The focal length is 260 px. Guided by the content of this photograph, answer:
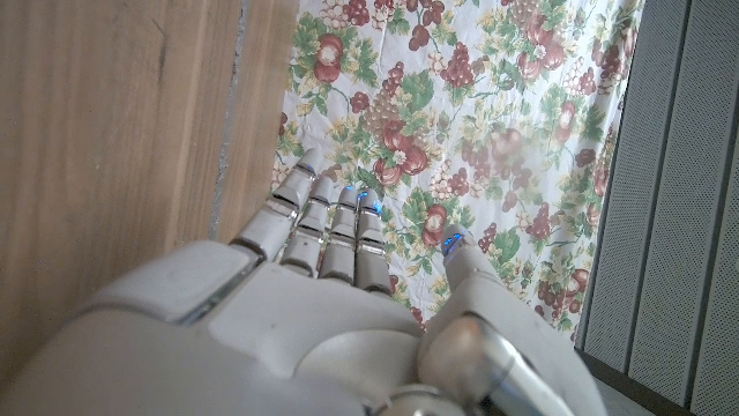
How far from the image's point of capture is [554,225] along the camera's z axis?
0.69 m

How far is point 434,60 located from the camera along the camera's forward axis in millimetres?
595

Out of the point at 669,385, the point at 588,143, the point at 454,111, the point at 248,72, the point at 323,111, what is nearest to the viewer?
the point at 248,72

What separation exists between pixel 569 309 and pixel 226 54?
91.8cm

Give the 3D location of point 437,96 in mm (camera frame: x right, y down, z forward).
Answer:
(147, -260, 603)

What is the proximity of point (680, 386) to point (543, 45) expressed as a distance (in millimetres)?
1309

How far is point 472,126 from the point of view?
0.62m

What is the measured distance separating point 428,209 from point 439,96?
0.805 ft

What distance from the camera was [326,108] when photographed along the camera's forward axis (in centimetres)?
56.7

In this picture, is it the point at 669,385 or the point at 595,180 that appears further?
the point at 669,385

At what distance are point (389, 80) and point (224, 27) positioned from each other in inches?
15.58

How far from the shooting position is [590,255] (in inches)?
28.16

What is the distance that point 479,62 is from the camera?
612 mm

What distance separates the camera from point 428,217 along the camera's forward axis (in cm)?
62.7

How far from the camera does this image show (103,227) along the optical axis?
0.15m

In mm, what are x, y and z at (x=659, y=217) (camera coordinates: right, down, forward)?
(1232, 3, 1114)

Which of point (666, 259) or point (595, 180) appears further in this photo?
point (666, 259)

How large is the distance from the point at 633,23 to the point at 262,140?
3.030 feet

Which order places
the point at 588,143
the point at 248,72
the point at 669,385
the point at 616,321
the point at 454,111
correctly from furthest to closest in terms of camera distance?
the point at 616,321 > the point at 669,385 > the point at 588,143 > the point at 454,111 > the point at 248,72

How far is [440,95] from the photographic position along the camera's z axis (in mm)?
604

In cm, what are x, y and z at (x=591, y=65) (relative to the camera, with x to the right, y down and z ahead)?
(55.7, -35.9, 66.1)

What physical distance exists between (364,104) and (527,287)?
0.61 metres

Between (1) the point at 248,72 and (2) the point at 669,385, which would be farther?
(2) the point at 669,385
